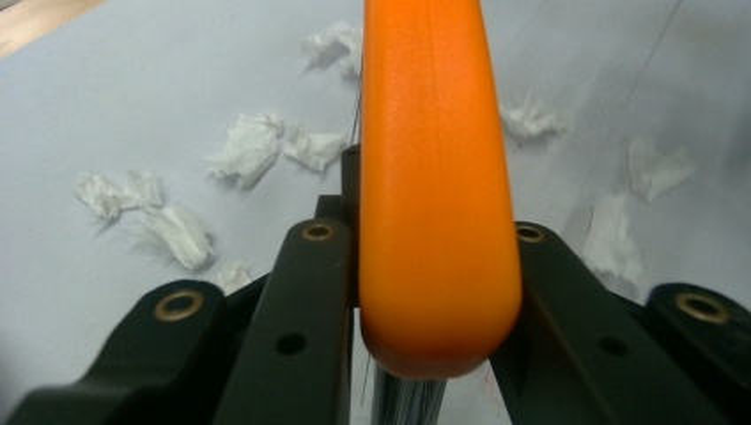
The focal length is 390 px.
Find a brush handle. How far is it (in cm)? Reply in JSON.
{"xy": [440, 255], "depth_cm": 6.7}
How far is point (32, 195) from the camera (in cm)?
22.3
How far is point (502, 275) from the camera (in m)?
0.07
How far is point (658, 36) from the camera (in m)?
0.30
